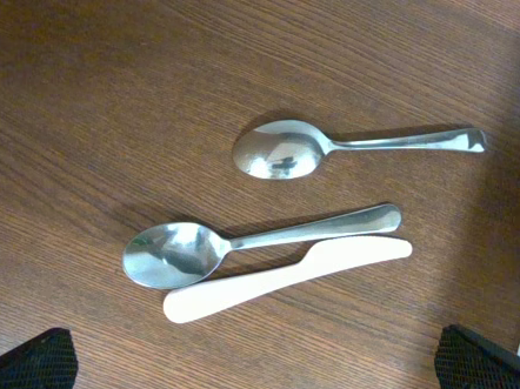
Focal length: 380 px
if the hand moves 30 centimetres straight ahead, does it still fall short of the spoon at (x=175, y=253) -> No.
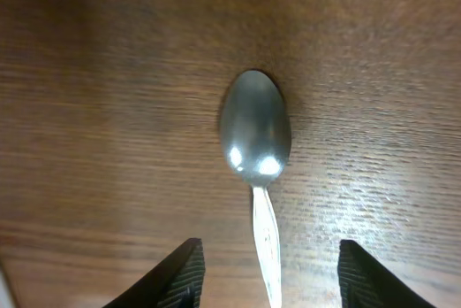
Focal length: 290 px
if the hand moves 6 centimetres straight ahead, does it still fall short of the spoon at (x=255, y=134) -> No.
